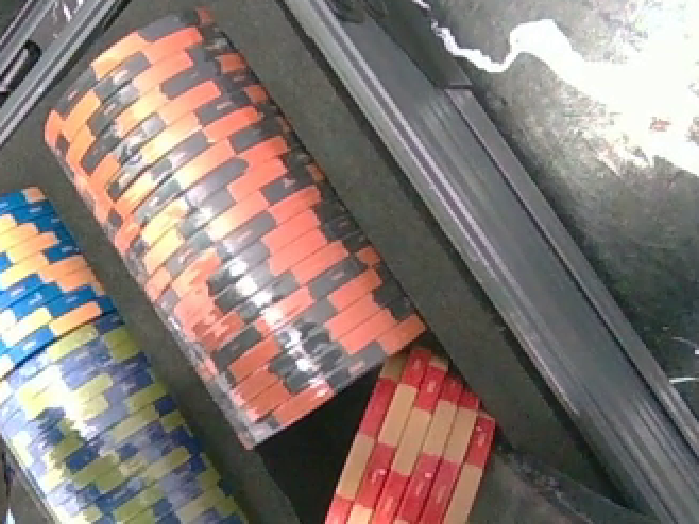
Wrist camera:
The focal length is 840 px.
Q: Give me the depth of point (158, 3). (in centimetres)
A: 14.6
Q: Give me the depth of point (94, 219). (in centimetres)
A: 15.8
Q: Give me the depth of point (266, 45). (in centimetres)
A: 13.9
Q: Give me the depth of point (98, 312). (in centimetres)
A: 15.8
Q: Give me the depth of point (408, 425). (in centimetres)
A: 12.8
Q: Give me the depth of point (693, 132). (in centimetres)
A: 16.4
